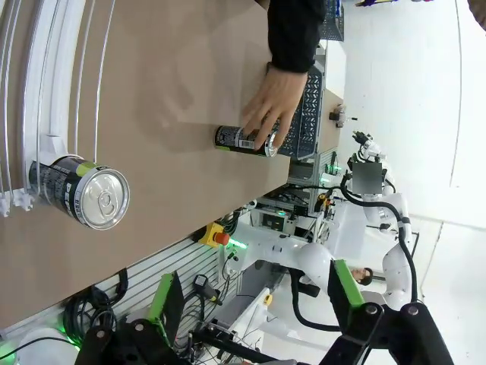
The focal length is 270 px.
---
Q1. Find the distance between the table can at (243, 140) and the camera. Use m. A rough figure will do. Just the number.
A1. 0.6

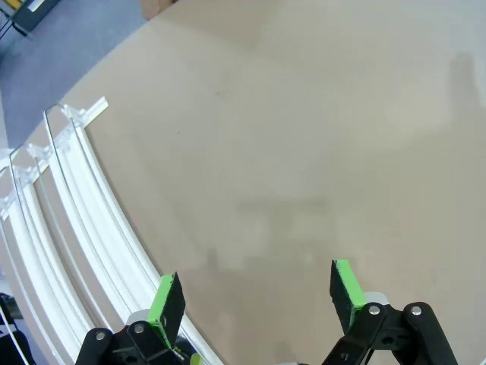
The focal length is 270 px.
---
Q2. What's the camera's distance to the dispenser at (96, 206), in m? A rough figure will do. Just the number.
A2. 0.3

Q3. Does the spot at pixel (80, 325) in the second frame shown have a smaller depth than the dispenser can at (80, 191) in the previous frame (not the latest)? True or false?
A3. false

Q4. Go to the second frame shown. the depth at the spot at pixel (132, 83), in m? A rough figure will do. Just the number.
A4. 0.3

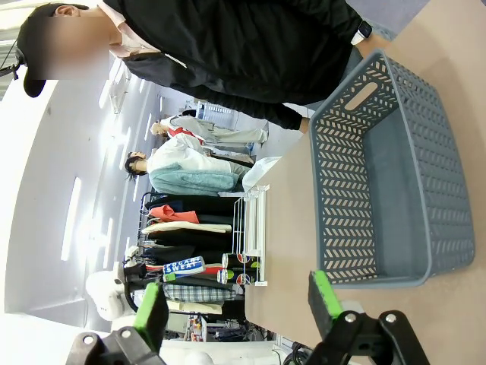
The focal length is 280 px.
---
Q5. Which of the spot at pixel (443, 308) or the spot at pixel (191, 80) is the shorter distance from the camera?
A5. spot at pixel (443, 308)

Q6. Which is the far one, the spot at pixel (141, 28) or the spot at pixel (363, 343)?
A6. spot at pixel (141, 28)

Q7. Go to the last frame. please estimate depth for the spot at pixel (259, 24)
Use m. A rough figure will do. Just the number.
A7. 0.6

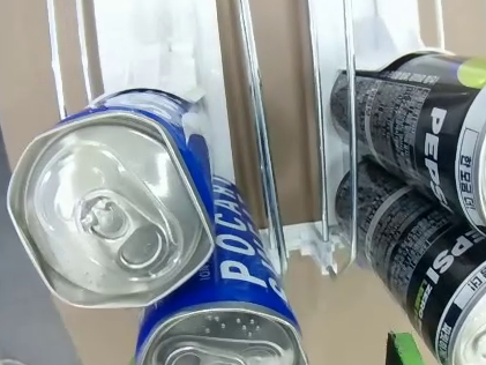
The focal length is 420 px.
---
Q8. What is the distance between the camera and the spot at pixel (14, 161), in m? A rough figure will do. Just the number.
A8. 0.2

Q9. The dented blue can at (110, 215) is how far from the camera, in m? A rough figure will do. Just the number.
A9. 0.1

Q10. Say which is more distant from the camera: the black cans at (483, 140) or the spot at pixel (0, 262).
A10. spot at pixel (0, 262)

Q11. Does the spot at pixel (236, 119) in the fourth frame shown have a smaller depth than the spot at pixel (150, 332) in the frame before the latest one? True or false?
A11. false

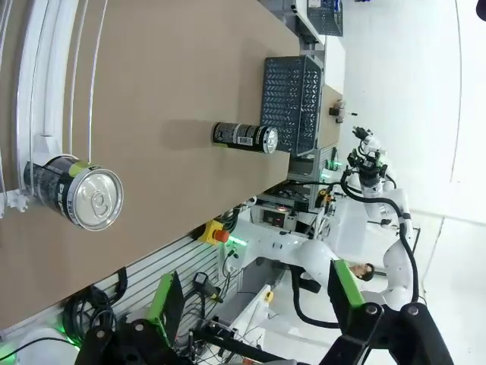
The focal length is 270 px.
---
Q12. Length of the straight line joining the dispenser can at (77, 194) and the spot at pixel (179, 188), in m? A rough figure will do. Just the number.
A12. 0.4

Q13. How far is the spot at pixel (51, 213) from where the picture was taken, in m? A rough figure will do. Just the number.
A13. 0.3

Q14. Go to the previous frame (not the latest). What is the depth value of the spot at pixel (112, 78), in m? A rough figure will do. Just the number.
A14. 0.2

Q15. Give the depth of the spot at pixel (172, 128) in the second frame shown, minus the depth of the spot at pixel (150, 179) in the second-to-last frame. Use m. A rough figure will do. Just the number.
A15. 0.2

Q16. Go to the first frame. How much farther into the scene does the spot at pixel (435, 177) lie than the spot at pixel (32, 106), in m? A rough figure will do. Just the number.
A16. 3.4

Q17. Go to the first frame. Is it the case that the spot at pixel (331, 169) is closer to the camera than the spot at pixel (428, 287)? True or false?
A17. true

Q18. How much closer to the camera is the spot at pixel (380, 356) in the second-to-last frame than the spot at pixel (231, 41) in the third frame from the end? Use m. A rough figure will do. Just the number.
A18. 0.3

